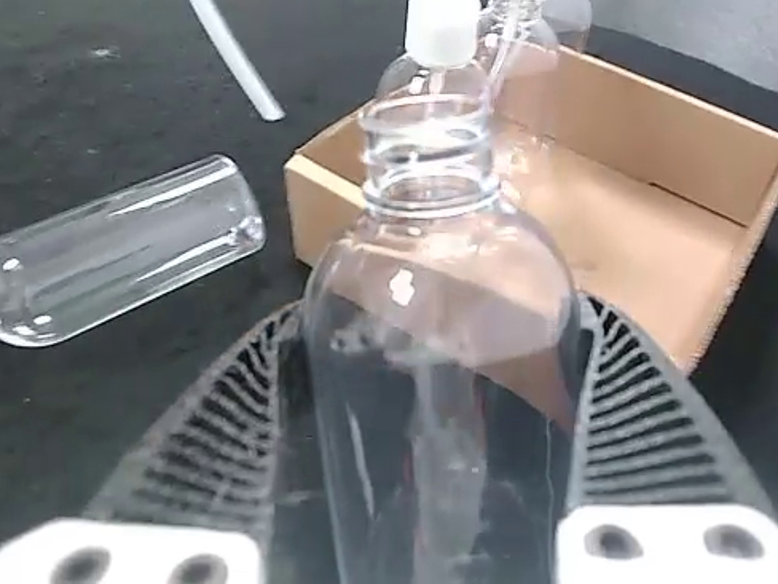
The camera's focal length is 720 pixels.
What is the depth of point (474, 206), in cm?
10.7
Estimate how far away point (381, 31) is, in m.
0.43
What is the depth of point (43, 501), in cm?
22.0
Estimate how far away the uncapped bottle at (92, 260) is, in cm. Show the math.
Real size ~ 4.3 cm
Opposite edges: (72, 208), (114, 316)
Apparent size = sqrt((114 - 72)**2 + (316 - 208)**2) = 116 px
Depth = focal length * real size / apparent size = 720 * 4.3 / 116 = 26.7 cm
